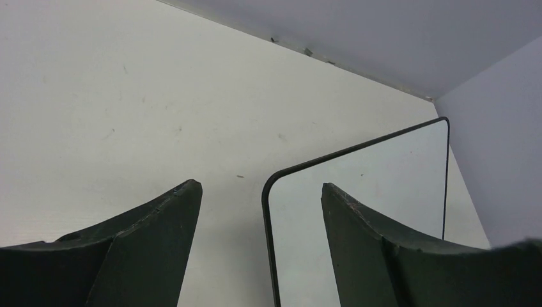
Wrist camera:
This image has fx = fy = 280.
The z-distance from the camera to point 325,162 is 0.309m.
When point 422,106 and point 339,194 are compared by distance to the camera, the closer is point 339,194.
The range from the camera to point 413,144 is 0.424m.
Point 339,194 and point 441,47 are 0.838m apart.
